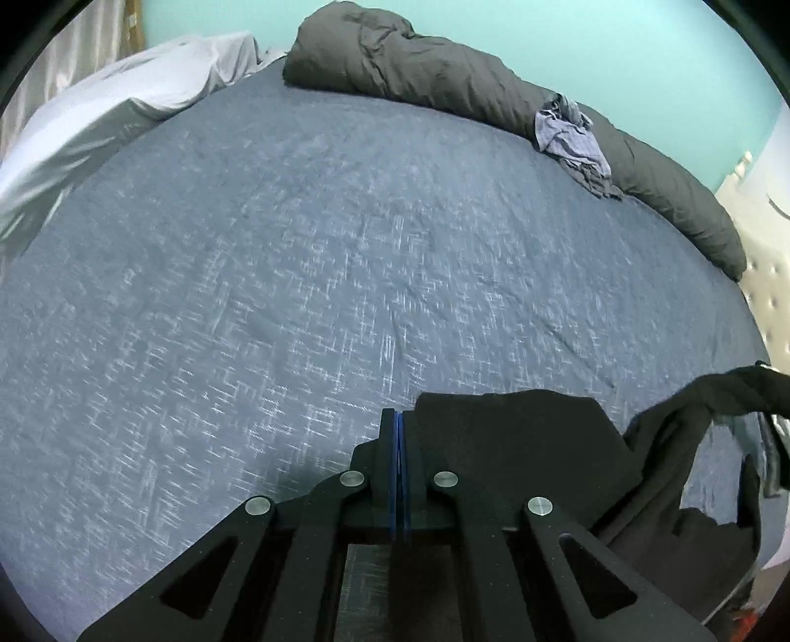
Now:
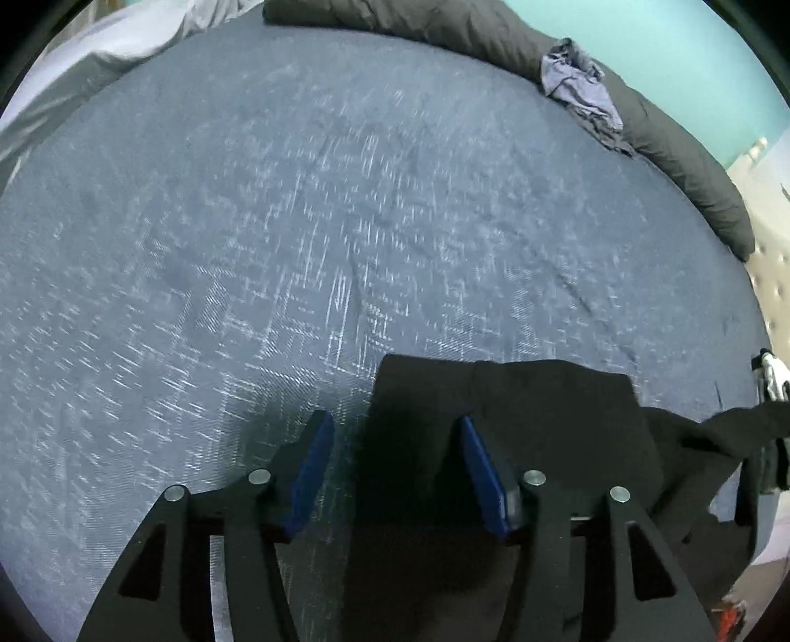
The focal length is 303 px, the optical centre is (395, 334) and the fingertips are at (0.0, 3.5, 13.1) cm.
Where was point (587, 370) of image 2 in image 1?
[564, 395]
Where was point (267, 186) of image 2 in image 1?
[323, 262]
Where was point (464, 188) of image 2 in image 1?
[472, 261]
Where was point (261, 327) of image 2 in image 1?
[333, 371]
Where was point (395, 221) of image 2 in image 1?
[422, 292]
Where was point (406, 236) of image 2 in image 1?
[430, 303]
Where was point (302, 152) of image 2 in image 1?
[345, 231]
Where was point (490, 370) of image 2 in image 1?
[494, 398]
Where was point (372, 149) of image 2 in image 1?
[399, 230]
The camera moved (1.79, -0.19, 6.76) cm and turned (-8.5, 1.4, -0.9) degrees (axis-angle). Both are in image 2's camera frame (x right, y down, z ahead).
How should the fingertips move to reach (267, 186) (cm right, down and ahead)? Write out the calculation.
In image 1: (323, 262)
Lens distortion: too large to triangulate
Estimated depth ≈ 17.1 cm
Right of the camera ≈ -8.5 cm
Down from the camera ≈ -9.8 cm
Offset = (right, down, depth) - fingertips = (-8.5, -9.8, 17.1) - (0.0, 3.5, 13.1) = (-8.5, -13.3, 4.0) cm
If I closed now, would that point be between the fingertips? no
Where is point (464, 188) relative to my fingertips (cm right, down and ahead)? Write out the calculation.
In image 1: (472, 261)
Lens distortion: too large to triangulate
Estimated depth ≈ 21.9 cm
Right of the camera ≈ 5.6 cm
Down from the camera ≈ -11.7 cm
Offset = (right, down, depth) - fingertips = (5.6, -11.7, 21.9) - (0.0, 3.5, 13.1) = (5.6, -15.2, 8.8) cm
If I closed now, would that point be between the fingertips? no
